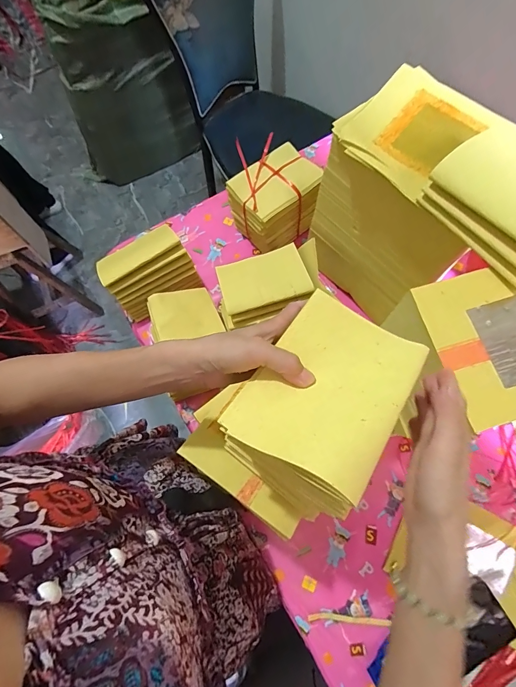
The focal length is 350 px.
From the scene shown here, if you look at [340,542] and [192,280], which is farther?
[192,280]

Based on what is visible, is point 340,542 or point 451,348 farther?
point 340,542

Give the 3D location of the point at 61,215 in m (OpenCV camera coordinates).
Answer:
(-0.973, -0.633, 1.747)

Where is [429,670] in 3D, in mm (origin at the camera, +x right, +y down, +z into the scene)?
(120, 228, 245)

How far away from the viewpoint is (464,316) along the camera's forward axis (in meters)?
0.381

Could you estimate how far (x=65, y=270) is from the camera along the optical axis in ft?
5.384

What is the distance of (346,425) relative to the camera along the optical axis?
270mm

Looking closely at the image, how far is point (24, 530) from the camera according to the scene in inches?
7.84

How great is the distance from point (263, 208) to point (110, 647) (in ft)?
2.178

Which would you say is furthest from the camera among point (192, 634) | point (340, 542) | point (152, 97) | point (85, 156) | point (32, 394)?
point (85, 156)

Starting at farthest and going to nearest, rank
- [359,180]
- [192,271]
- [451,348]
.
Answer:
[192,271]
[359,180]
[451,348]

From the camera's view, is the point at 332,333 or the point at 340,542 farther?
the point at 340,542

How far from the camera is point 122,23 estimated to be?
1243 millimetres

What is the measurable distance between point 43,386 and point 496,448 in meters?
0.698

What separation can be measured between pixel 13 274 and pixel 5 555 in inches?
70.27

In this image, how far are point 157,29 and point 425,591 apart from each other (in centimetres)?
171.5

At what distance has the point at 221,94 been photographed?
130.3 cm

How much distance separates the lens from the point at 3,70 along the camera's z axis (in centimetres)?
202.8

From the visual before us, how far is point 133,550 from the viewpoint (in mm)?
252

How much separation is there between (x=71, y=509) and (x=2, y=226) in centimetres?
114.5

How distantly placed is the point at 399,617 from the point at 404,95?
59.4cm

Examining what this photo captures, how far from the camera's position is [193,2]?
1.022m

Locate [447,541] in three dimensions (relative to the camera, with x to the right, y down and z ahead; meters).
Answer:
(0.139, 0.145, 0.259)
